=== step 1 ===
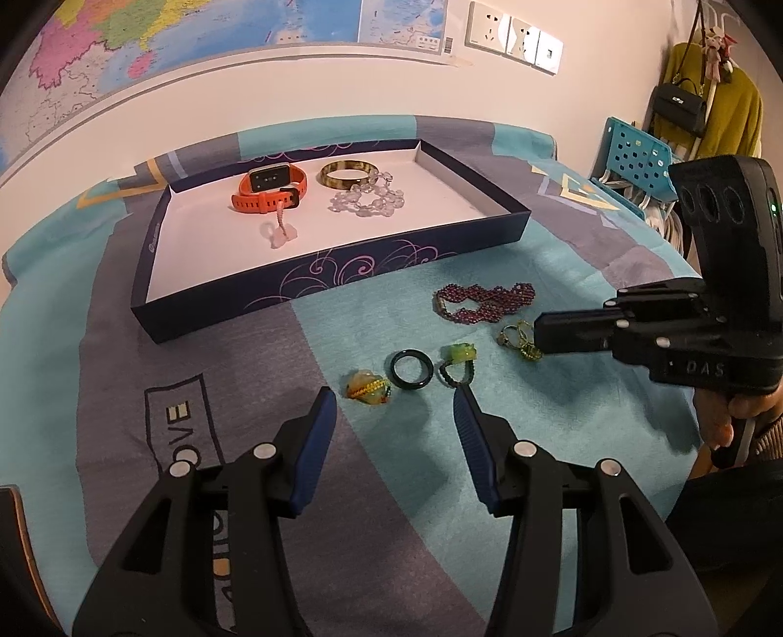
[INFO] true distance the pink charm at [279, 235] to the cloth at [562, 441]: 23.6 cm
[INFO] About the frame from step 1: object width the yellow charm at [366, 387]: 2.1 cm
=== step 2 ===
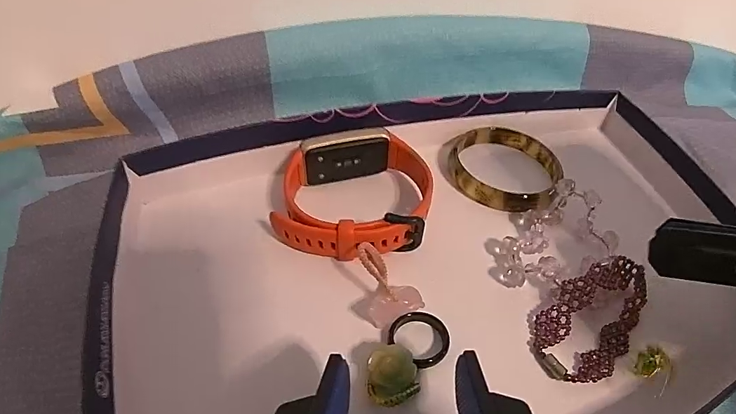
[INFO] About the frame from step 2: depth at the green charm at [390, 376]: 13.7 cm
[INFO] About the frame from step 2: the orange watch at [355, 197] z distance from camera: 20.0 cm
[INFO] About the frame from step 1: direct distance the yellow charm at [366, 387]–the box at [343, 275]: 7.7 cm
